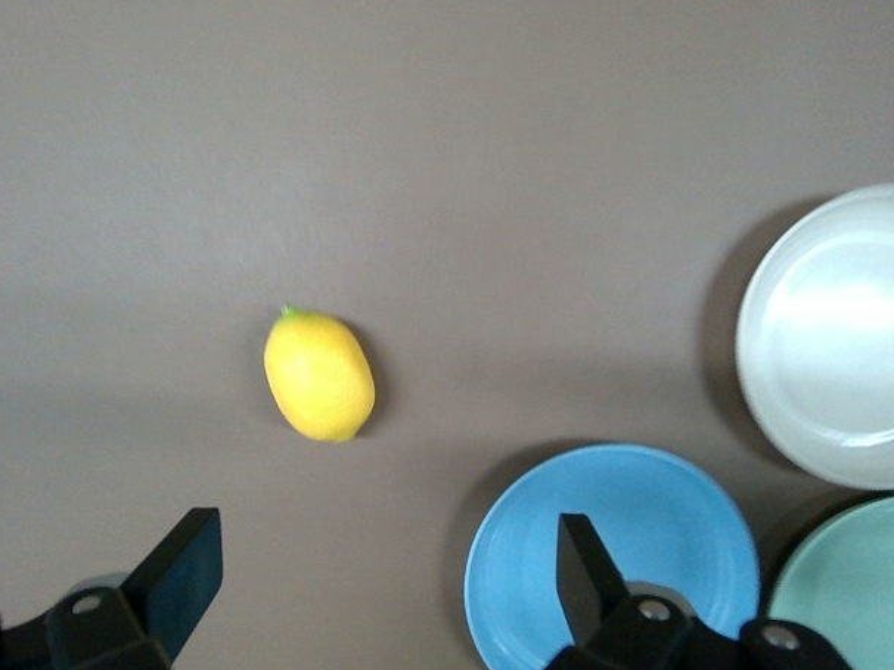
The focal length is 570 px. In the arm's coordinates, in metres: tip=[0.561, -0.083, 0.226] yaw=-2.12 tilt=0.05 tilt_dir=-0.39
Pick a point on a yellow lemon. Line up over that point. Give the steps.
Yellow lemon: at (319, 374)
Where the gripper would land: (415, 401)
Gap right in the picture ≈ -0.055 m
Gap up in the picture ≈ 0.029 m
Picture right, in the arm's axes = (cos(yaw), sin(yaw)) = (cos(-2.12), sin(-2.12)) = (-0.522, -0.853)
Picture up, in the arm's axes = (-sin(yaw), cos(yaw)) = (0.853, -0.522)
Move = gap right * picture right + gap up * picture up = -0.055 * (-0.522, -0.853) + 0.029 * (0.853, -0.522) = (0.053, 0.032) m
Goal = tip + move = (0.561, -0.083) + (0.053, 0.032) = (0.614, -0.051) m
Distance to move = sqrt(0.053^2 + 0.032^2) = 0.062 m
Lined up already (within 0.02 m)? 0.062 >= 0.02, so no
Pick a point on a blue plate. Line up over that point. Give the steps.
Blue plate: at (673, 532)
Where the gripper would land: (415, 401)
Gap right in the picture ≈ 0.180 m
Gap up in the picture ≈ -0.094 m
Picture right, in the arm's axes = (cos(yaw), sin(yaw)) = (cos(-2.12), sin(-2.12)) = (-0.522, -0.853)
Picture up, in the arm's axes = (-sin(yaw), cos(yaw)) = (0.853, -0.522)
Move = gap right * picture right + gap up * picture up = 0.180 * (-0.522, -0.853) + (-0.094) * (0.853, -0.522) = (-0.174, -0.104) m
Goal = tip + move = (0.561, -0.083) + (-0.174, -0.104) = (0.387, -0.187) m
Distance to move = sqrt((-0.174)^2 + (-0.104)^2) = 0.203 m
Lined up already (within 0.02 m)? 0.203 >= 0.02, so no
